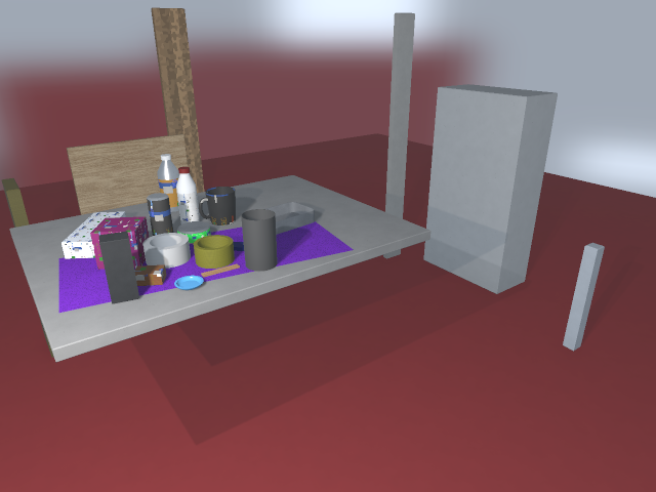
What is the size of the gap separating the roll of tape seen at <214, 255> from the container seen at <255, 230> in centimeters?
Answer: Approx. 3 centimeters.
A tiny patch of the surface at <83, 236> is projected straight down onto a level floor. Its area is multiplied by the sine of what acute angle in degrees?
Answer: Approx. 90 deg.
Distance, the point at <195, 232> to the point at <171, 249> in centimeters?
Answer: Approx. 14 centimeters.
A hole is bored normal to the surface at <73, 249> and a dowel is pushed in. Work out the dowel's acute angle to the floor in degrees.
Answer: Approx. 0 deg.
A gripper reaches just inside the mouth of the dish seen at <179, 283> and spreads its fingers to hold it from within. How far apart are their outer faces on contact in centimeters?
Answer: Approx. 5 centimeters.
